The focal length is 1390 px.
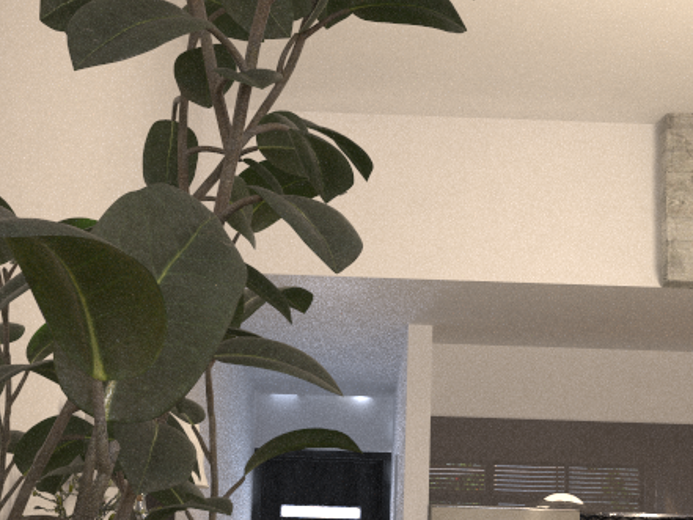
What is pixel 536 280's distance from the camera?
21.9 feet

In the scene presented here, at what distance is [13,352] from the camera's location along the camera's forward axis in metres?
3.21

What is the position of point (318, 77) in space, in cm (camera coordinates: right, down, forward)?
(-13, -83, 640)

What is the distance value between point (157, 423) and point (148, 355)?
0.47 m

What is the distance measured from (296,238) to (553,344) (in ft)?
7.69

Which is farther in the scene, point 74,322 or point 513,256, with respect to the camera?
point 513,256

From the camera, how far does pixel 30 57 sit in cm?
331

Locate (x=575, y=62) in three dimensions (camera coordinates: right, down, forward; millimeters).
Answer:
(1002, -862, 6085)

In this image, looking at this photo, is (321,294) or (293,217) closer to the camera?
(293,217)

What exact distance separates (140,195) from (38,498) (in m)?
2.57

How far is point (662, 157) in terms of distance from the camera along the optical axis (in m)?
6.75

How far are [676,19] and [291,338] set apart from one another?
145 inches

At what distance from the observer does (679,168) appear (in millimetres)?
6622

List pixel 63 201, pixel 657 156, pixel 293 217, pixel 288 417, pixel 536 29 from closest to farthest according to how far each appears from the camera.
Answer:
pixel 293 217 < pixel 63 201 < pixel 536 29 < pixel 657 156 < pixel 288 417

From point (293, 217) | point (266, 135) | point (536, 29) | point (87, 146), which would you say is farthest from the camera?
point (536, 29)

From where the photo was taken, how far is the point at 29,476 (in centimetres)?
175

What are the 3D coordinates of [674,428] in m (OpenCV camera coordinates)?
(1.92, 0.98, 8.05)

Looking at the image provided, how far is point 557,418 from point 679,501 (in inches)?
35.6

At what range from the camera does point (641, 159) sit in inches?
269

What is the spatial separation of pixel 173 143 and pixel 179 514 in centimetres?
463

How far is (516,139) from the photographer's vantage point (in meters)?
6.84

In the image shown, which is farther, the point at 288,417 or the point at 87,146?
the point at 288,417

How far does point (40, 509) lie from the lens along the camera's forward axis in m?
3.52
